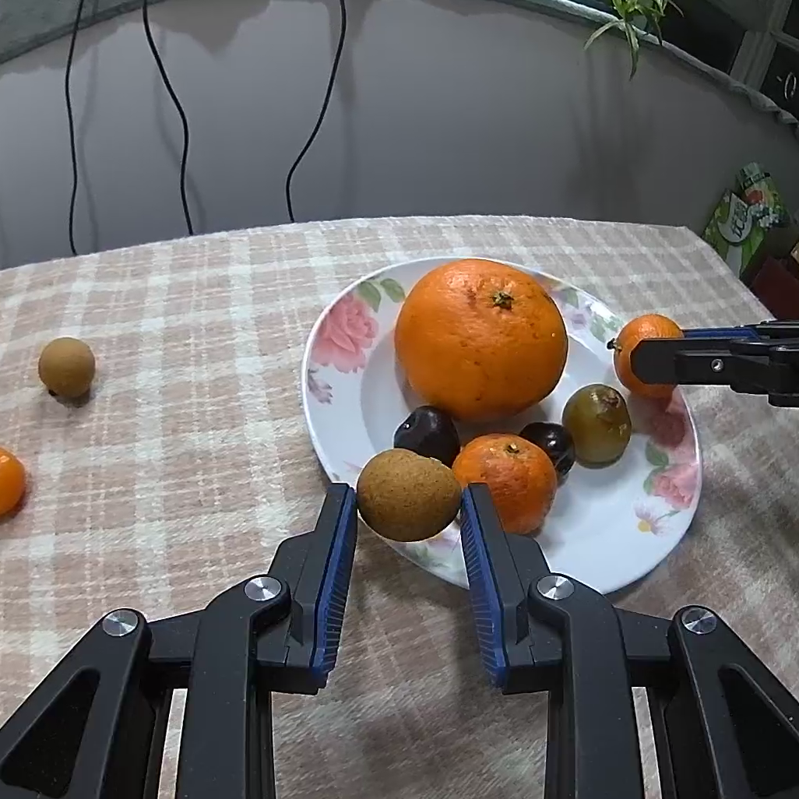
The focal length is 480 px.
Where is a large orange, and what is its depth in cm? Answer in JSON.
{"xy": [480, 332], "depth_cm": 17.4}
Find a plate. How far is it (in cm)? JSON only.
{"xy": [614, 519], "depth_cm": 17.4}
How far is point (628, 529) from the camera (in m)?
0.165
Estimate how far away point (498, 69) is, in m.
0.433
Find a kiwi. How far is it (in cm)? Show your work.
Position in the image: (407, 494)
Endpoints: (393, 540), (421, 456)
Size in the image = √((421 − 393)² + (540 − 456)²) = 89 px
Physical size ≈ 2.3 cm
Distance = focal length × physical size ÷ size in the image = 480 × 2.3 ÷ 89 = 12.4 cm
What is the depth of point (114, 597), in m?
0.133
